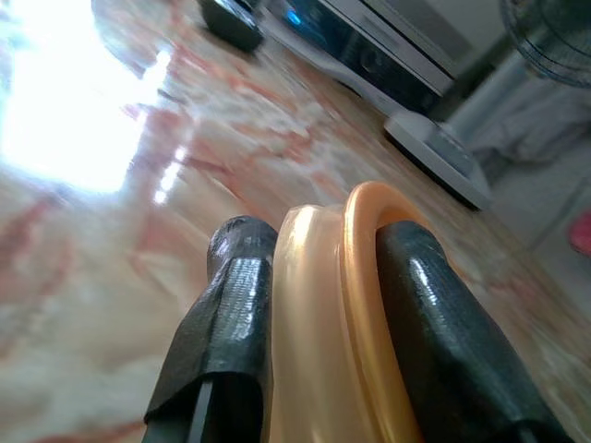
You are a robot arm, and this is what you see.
[INFO] the point at [172, 145] depth from viewpoint: 23cm
[INFO] the point at [49, 426] range from camera: 10cm
[INFO] camera-nearest of the point at [44, 315] and the point at [92, 212]: the point at [44, 315]
[INFO] the point at [444, 216] depth value: 49cm
[INFO] far object the point at [137, 271] vs the point at [301, 217]: the point at [137, 271]
[INFO] estimated 3D distance, the point at [49, 426] to the point at [301, 217]: 8cm
[INFO] spatial distance the point at [172, 145] to the point at [92, 212]: 9cm
